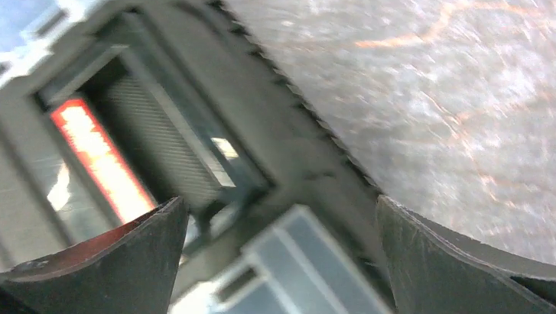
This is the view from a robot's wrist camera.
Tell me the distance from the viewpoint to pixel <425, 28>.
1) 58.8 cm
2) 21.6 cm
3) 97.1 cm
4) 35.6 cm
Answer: 4
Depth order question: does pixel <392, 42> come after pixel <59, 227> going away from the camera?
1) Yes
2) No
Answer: 1
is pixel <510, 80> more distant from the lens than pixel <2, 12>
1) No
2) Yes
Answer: 2
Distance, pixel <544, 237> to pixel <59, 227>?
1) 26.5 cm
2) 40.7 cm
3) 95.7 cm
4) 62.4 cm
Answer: 2
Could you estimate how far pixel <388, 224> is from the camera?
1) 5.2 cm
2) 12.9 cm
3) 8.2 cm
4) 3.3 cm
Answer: 2
